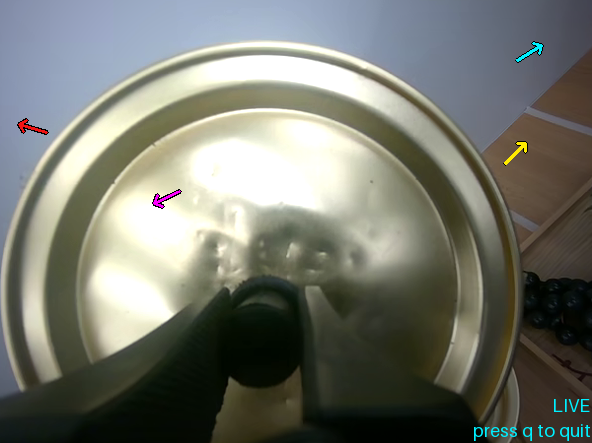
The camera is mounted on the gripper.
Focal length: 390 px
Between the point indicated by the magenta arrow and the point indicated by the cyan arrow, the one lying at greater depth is the point indicated by the cyan arrow.
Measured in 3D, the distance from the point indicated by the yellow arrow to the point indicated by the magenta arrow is 574 mm.
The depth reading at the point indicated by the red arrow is 267 mm.
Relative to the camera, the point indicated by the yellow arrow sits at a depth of 554 mm.
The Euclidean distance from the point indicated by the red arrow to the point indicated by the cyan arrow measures 622 mm.
